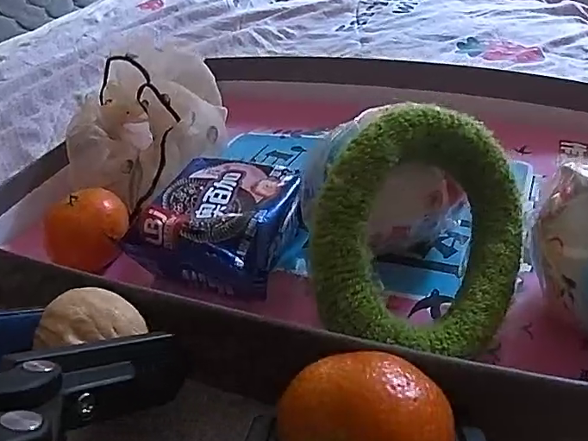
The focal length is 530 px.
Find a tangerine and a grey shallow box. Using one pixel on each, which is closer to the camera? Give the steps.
Tangerine: at (365, 431), depth ≈ 9.7 cm
Grey shallow box: at (557, 426), depth ≈ 11.8 cm
Depths: 9.7 < 11.8
Answer: tangerine
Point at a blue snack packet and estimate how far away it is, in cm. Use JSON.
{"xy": [217, 228], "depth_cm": 17.4}
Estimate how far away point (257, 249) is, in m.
0.17
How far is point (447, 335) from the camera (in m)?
0.14
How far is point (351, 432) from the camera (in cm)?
9.8
